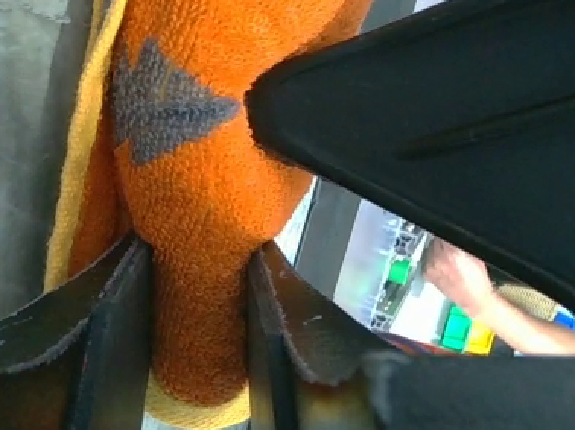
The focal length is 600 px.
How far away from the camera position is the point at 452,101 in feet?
0.364

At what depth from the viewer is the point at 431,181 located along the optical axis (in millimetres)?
114

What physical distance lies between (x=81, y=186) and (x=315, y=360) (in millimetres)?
72

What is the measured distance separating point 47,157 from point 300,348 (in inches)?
2.83

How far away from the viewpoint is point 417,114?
11.3 cm

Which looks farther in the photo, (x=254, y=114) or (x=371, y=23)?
(x=371, y=23)

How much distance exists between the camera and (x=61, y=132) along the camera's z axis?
12.0 cm

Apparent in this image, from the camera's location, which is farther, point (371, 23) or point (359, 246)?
point (359, 246)

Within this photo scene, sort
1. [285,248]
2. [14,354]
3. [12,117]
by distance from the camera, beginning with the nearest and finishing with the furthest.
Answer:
[14,354] → [12,117] → [285,248]

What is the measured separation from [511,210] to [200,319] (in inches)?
2.59

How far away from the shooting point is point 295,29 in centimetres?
11.5

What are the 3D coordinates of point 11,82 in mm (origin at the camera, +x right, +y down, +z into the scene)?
(-50, -24, 102)

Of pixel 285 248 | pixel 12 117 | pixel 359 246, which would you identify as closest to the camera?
pixel 12 117

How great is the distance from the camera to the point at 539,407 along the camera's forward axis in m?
0.034

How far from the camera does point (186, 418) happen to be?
13.9cm

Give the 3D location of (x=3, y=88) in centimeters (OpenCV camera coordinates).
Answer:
(-5.1, -2.3, 10.1)

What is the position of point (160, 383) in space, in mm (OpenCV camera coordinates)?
(-29, 38, 136)

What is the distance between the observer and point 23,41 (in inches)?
4.00

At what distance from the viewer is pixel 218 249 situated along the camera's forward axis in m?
0.124

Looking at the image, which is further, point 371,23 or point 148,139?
point 371,23

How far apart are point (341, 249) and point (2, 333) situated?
38.4 centimetres

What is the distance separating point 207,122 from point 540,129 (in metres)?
0.060
